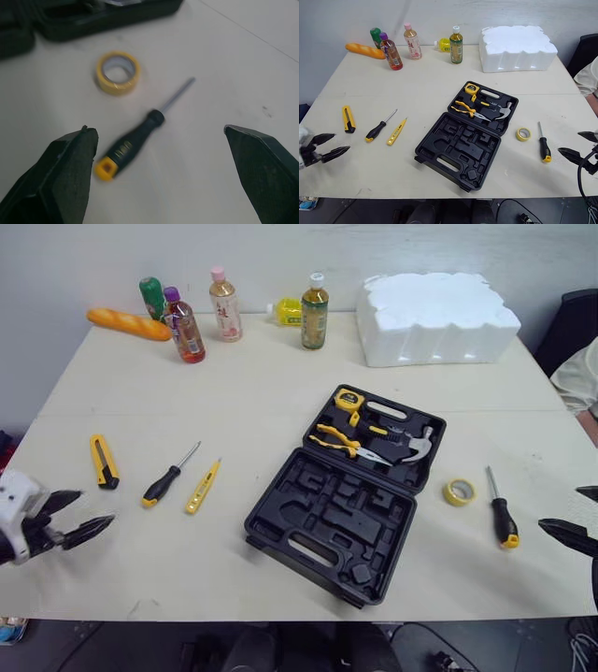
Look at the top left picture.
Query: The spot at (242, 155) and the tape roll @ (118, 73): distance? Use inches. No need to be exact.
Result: 6 in
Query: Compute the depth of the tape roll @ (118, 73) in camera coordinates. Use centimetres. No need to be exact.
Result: 20 cm
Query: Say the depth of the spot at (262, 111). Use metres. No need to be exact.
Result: 0.22 m
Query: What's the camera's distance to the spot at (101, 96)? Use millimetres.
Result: 186 mm
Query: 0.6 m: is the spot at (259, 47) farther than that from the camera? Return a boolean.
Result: false
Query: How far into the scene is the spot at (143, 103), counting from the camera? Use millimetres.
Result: 192 mm
